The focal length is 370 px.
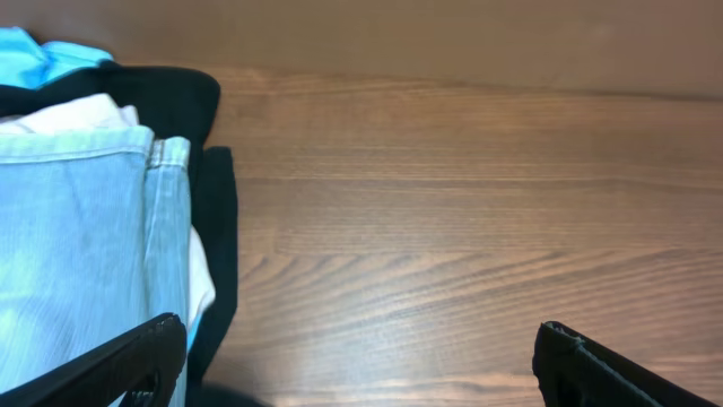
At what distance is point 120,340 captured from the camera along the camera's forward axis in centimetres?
7.5

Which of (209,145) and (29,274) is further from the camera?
(209,145)

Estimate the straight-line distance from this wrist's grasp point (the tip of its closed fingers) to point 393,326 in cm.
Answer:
27.0

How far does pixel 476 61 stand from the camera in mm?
481

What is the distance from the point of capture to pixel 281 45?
1.428 feet

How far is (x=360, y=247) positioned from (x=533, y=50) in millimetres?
340

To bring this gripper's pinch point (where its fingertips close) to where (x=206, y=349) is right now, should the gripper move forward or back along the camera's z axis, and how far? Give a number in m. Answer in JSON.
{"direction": "forward", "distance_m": 0.213}

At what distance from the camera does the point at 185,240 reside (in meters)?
0.314

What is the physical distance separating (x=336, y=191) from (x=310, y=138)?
0.076m

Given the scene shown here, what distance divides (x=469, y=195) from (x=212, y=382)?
1.068 ft

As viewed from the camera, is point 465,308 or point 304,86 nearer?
point 465,308

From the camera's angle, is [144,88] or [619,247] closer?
[144,88]

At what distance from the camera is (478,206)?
16.94 inches

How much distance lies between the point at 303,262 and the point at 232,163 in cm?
12.9

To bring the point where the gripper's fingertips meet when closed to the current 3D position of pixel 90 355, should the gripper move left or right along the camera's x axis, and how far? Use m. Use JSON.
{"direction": "left", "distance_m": 0.051}

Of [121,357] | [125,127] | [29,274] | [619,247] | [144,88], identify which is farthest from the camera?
[619,247]

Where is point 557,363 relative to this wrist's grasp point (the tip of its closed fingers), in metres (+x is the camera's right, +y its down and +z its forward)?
(0.046, 0.004, -0.010)

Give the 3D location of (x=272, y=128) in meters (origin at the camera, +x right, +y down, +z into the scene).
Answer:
(-0.106, -0.089, 0.431)

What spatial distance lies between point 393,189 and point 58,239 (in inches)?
12.44

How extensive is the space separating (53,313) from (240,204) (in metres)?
0.172

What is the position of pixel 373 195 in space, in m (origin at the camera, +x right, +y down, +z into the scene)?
(0.012, -0.010, 0.413)

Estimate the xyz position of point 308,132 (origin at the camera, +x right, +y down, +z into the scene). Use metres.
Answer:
(-0.064, -0.085, 0.436)

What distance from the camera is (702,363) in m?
0.389

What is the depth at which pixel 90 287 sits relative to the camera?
0.949 feet

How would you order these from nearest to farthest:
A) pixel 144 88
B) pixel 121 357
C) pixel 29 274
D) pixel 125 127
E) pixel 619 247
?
pixel 121 357, pixel 29 274, pixel 125 127, pixel 144 88, pixel 619 247

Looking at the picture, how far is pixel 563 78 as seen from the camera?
0.525 meters

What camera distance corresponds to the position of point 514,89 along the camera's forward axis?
1.748ft
